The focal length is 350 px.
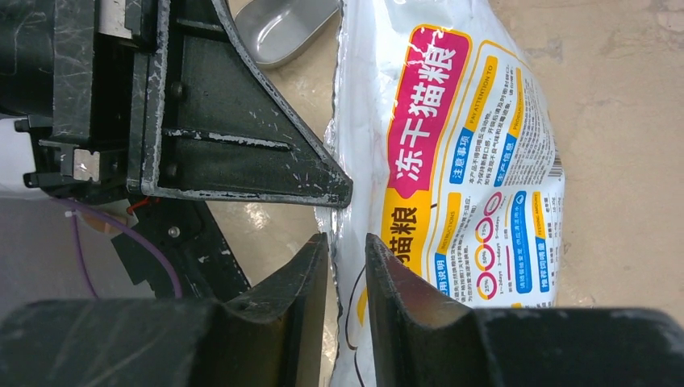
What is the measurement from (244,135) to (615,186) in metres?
0.430

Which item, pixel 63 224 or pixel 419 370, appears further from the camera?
pixel 63 224

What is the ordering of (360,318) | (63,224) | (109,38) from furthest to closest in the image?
(63,224)
(360,318)
(109,38)

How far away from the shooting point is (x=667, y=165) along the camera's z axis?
0.391 metres

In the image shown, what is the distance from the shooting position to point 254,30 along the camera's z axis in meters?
0.425

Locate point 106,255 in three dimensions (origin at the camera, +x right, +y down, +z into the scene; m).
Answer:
(-0.305, 0.073, 0.438)

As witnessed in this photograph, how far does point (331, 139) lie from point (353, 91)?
0.024 meters

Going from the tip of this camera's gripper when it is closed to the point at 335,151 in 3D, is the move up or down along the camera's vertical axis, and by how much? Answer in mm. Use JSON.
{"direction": "up", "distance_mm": 47}

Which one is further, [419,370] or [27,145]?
[27,145]

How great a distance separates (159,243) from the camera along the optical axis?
428 millimetres

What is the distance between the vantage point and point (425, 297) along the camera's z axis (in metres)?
0.082

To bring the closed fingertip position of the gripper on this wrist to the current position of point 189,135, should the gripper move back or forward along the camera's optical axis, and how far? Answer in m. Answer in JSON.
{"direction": "back", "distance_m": 0.019}

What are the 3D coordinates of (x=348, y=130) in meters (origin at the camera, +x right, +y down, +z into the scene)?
(0.000, -0.031, 0.157)

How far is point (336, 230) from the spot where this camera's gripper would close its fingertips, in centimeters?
1.7

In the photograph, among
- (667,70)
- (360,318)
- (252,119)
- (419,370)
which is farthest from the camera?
(667,70)

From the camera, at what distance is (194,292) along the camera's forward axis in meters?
0.428

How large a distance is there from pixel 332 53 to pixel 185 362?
0.442 m

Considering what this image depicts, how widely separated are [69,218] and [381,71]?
1.557ft

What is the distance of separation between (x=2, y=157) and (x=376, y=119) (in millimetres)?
311

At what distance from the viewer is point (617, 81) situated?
1.309 ft

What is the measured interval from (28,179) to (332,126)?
285mm

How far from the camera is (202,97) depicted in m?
0.133

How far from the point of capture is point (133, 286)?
1.420ft

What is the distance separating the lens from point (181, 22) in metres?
0.122

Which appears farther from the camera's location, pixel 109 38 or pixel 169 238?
pixel 169 238

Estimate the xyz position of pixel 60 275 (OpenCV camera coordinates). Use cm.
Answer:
(-36.8, 9.8, 44.2)

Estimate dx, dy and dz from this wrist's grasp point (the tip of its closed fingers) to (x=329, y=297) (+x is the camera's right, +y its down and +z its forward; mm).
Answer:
(-21, 92, 269)
